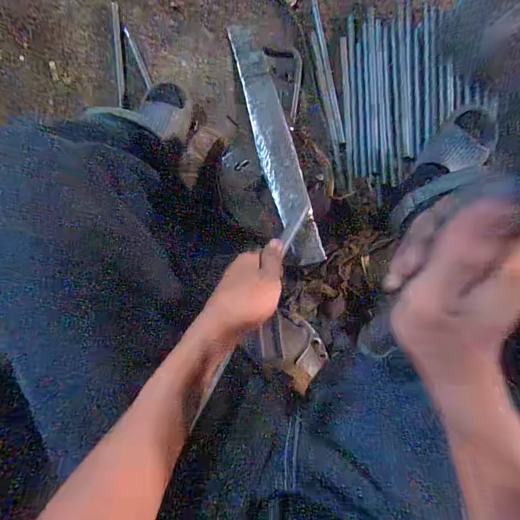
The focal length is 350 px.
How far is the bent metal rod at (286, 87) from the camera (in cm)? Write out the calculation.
Opposite edges: (267, 47), (294, 126)
True span ~ 18.0 cm
Span in the image = sqrt((294 - 267)**2 + (126 - 47)**2) = 83 px
Depth = focal length * true span / span in the image = 350 * 18.0 / 83 = 75.9 cm
